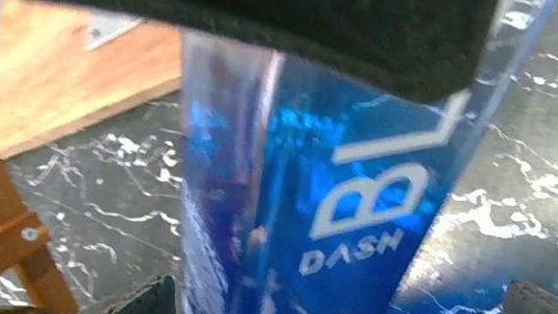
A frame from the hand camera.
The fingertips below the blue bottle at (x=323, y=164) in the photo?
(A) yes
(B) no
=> (A)
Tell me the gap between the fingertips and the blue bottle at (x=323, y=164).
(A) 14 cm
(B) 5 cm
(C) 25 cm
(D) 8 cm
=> (B)
